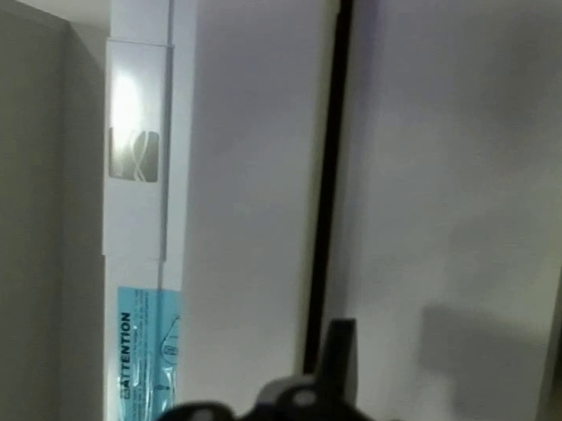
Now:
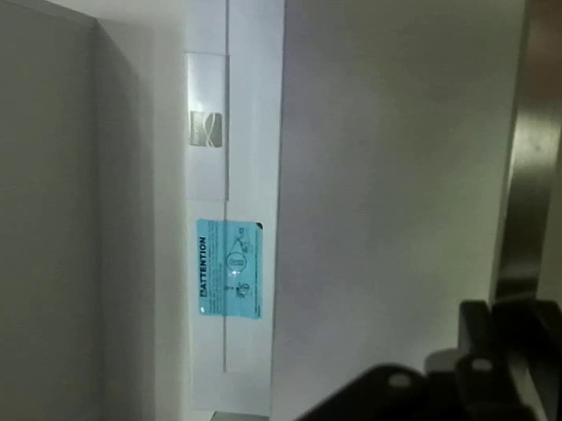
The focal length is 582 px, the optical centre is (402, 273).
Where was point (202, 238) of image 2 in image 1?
[125, 314]
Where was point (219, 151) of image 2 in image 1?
[154, 187]
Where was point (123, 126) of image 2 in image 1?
[95, 150]
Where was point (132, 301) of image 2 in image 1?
[96, 357]
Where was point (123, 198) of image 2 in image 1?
[90, 234]
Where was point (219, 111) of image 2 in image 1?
[156, 129]
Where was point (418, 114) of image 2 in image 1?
out of view
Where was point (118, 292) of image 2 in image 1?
[79, 346]
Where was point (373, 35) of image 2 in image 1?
out of view
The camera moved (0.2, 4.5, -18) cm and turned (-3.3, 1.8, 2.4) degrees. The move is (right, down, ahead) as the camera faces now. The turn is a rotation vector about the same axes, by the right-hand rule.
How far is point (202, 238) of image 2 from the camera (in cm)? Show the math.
In image 1: (125, 314)
Lens distortion: small
Corrected for the turn = (125, 314) rotated by (3.3, -1.8, -2.4) degrees = (104, 293)
Shift in x = 104 - 202 = -98 px
Pixels from centre = 104 - 402 = -298 px
Depth = (focal length * move right - pixels from centre * move ahead) / shift = (582 * 0.2 - (-298) * (-18)) / (-98) = (116.4 - 5364) / (-98) = -5247.6 / (-98) = 53.5 cm
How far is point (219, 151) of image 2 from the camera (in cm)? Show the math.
In image 1: (154, 187)
Lens distortion: small
Corrected for the turn = (154, 187) rotated by (3.3, -1.8, -2.4) degrees = (125, 162)
Shift in x = 125 - 219 = -94 px
Pixels from centre = 125 - 402 = -277 px
Depth = (focal length * move right - pixels from centre * move ahead) / shift = (582 * 0.2 - (-277) * (-18)) / (-94) = (116.4 - 4986) / (-94) = -4869.6 / (-94) = 51.8 cm
